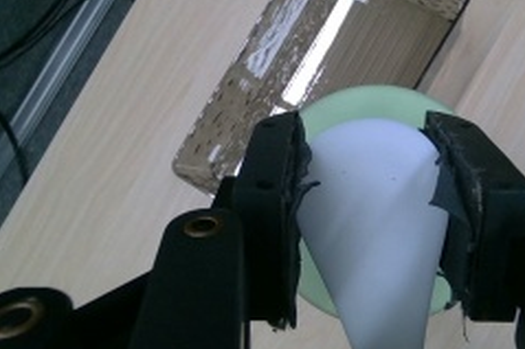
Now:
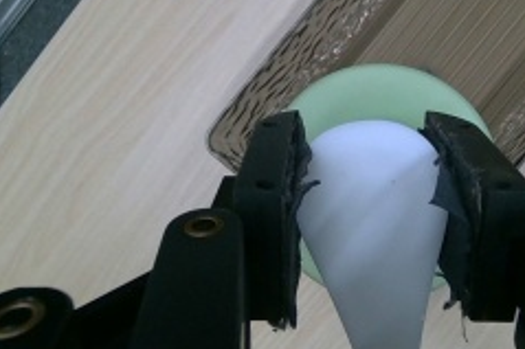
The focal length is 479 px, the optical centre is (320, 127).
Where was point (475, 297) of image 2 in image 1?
on the gripper
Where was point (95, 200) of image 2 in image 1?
[106, 233]
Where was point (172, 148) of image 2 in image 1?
[159, 184]
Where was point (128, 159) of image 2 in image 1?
[128, 198]
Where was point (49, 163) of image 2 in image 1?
[70, 211]
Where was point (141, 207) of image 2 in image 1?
[141, 232]
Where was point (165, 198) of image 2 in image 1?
[158, 223]
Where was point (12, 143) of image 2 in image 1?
[42, 201]
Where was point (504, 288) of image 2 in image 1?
on the gripper
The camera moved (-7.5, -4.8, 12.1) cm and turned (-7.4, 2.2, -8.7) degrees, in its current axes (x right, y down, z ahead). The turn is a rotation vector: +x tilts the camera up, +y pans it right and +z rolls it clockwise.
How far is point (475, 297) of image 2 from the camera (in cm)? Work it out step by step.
In image 1: it moves with the camera, so can't triangulate
Estimated depth ≈ 8.2 cm
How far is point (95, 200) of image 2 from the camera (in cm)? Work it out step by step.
In image 1: (106, 233)
Lens distortion: small
With the camera's turn undone = (106, 233) rotated by (7.4, -2.2, 8.7) degrees = (78, 136)
Shift in y = 136 − 200 = -64 px
Pixels from centre = 136 − 127 = 9 px
Depth = (focal length × move down − pixels from centre × move ahead) / shift = (479 × (-4.8) − 9 × 12.1) / (-64) = (-2299.2 − 108.9) / (-64) = -2408.1 / (-64) = 37.6 cm
